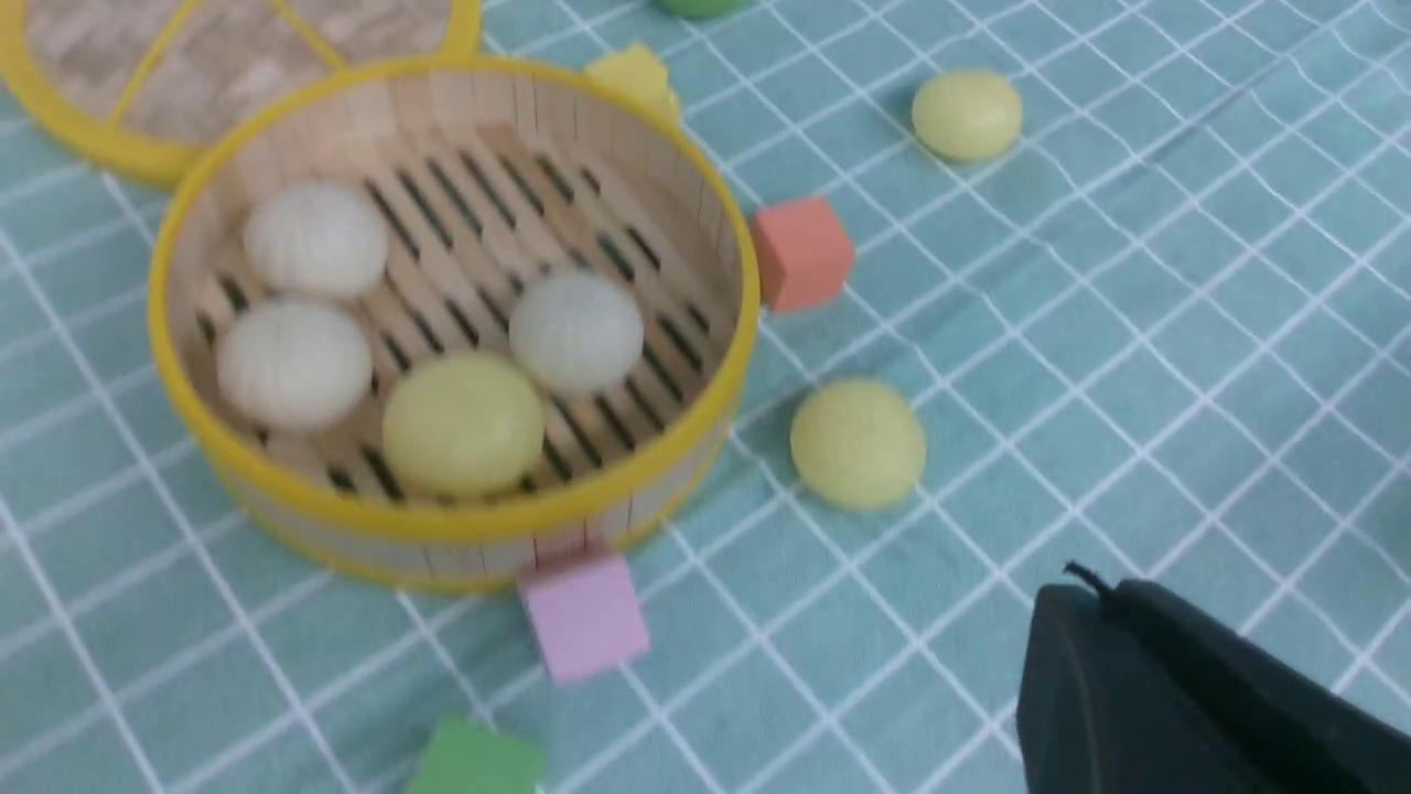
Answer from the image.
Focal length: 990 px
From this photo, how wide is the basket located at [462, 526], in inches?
8.5 in

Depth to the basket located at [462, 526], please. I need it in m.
0.323 m

